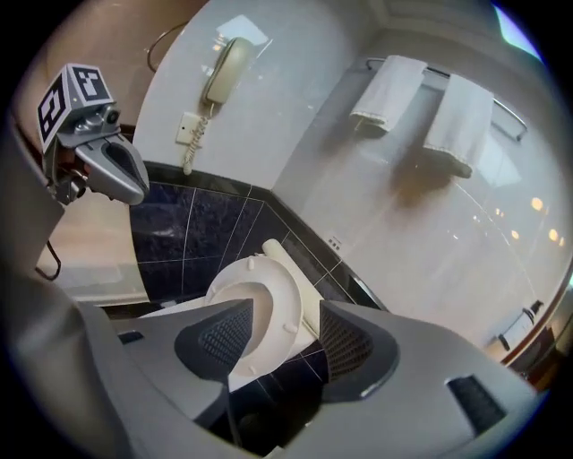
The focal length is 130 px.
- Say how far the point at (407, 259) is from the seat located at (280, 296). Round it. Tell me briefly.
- The distance is about 37cm.
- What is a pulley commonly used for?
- A pulley is used to change the direction of a pulling force, which helps lift heavy loads.
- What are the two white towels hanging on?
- They are hanging on a metal rail on the wall.
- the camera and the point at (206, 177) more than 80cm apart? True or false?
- False.
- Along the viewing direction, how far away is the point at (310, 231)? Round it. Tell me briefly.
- Maybe 51cm.
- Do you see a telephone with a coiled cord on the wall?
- Yes, there is one.
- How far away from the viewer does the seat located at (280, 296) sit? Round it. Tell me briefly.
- Roughly 33cm.
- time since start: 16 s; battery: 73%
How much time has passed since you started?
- 16 s have passed since I started.
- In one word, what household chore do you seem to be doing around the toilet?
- Cleaning
